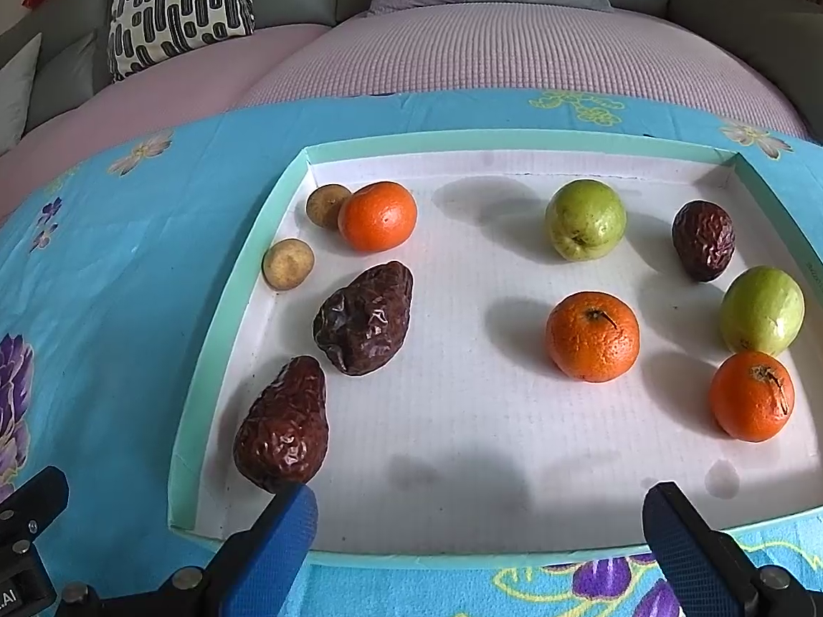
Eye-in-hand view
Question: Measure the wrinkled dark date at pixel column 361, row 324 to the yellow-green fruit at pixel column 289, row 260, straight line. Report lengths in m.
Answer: 0.069

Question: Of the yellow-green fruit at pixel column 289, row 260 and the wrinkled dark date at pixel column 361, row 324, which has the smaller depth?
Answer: wrinkled dark date

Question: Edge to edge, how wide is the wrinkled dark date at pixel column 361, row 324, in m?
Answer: 0.031

